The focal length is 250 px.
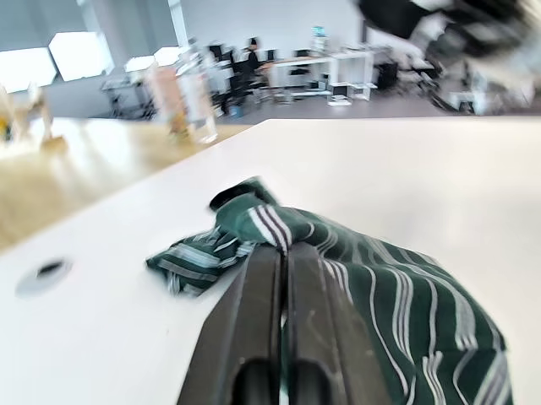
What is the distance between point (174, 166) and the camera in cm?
54.6

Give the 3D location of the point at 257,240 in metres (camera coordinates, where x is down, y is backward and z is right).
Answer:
(0.007, -0.091, -0.007)

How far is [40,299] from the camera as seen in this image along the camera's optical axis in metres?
0.27

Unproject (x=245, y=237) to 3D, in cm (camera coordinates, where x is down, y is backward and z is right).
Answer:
(0.7, -9.6, -1.2)

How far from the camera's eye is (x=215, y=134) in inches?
28.08

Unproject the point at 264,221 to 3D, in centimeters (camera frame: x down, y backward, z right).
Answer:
(0.1, -9.3, -0.5)

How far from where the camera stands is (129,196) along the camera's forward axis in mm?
458

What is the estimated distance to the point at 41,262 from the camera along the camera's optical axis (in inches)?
12.70

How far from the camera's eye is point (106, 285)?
279 millimetres

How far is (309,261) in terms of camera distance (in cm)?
7.7

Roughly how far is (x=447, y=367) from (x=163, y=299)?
0.24 metres

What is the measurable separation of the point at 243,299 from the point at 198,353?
0.01 metres

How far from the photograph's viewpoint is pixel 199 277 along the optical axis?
246 millimetres

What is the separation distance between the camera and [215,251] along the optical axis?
249 millimetres

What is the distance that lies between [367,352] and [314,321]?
13 millimetres
